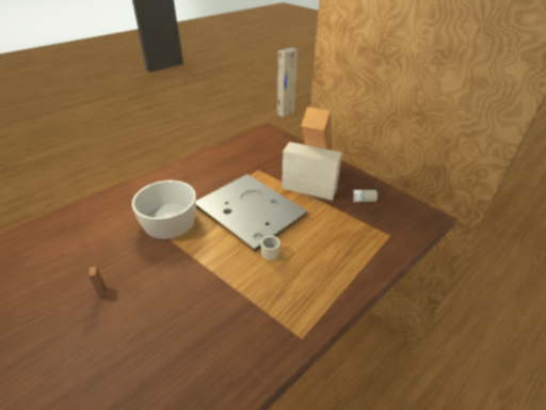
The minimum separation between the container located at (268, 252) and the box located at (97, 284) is 11 inches.
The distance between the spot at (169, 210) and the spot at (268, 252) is 10 inches.
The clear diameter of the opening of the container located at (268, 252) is 1 inch.
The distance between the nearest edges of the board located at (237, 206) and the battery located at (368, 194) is 4 inches.
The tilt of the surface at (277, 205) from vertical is 87°.
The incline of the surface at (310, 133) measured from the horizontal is 58°.
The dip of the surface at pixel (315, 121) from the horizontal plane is 32°.
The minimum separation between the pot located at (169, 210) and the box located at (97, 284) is 5 inches.
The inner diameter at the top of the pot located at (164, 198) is 4 inches.
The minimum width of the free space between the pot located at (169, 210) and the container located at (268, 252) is 6 inches.
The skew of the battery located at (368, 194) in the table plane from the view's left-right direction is 1°.
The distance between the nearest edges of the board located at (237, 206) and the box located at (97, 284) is 9 inches.
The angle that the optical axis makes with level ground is 39°.
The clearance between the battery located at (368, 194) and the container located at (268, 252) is 9 inches.
